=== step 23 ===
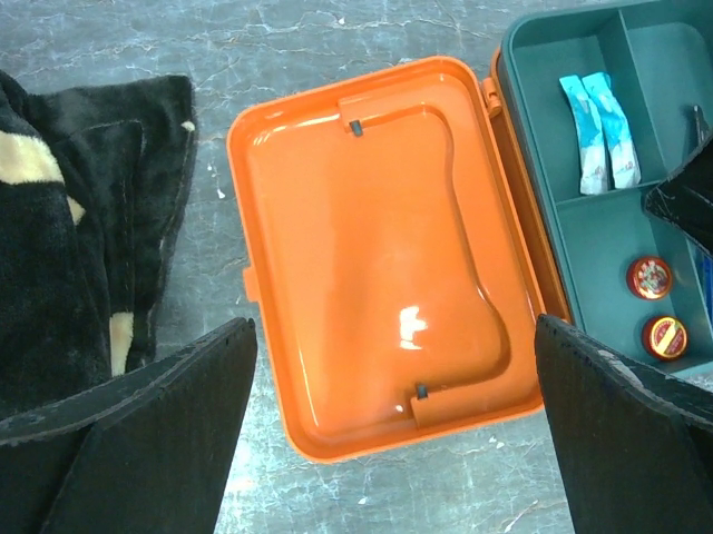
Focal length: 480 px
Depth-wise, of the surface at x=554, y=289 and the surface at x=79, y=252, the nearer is the surface at x=554, y=289.
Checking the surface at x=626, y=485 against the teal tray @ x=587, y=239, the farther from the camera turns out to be the teal tray @ x=587, y=239.
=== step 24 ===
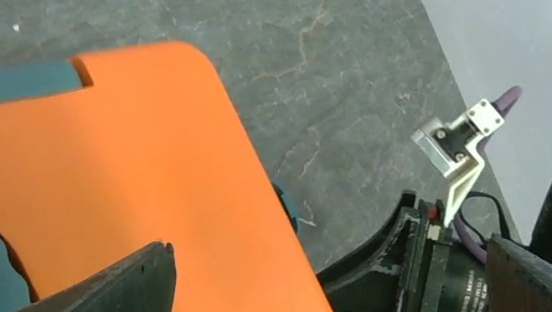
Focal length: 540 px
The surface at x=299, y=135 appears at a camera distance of 52.7 cm.
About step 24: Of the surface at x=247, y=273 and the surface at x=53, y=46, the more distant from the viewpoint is the surface at x=53, y=46.
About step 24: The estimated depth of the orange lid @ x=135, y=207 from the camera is 24.1 cm.
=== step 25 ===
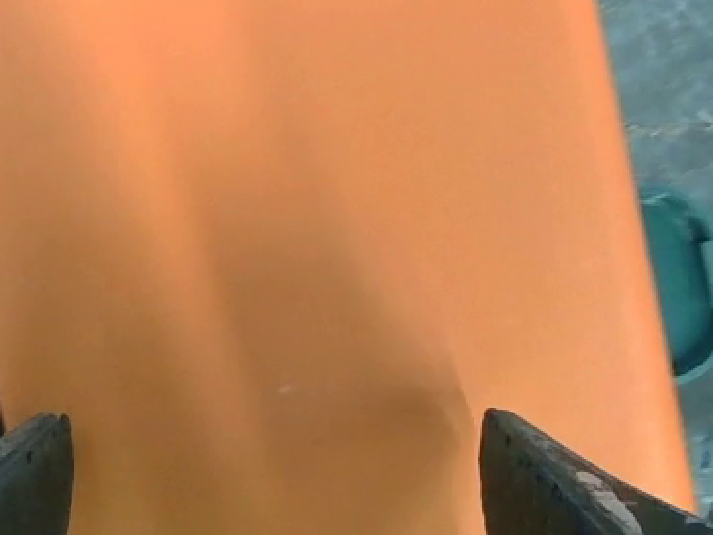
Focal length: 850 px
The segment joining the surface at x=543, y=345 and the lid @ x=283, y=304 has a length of 4.9 cm.
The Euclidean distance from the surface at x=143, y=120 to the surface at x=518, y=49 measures 7.0 cm.
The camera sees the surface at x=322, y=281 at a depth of 15.4 cm.
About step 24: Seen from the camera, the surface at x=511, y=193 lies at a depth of 73.7 cm.
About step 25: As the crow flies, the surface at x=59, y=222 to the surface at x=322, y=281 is 4.8 cm.
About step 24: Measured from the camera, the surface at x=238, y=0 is 54.2 cm away.
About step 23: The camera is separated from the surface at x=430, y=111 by 30.1 cm.
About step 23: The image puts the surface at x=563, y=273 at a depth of 24.7 cm.
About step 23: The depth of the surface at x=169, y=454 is 9.6 cm.
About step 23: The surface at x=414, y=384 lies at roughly 28.6 cm from the camera.
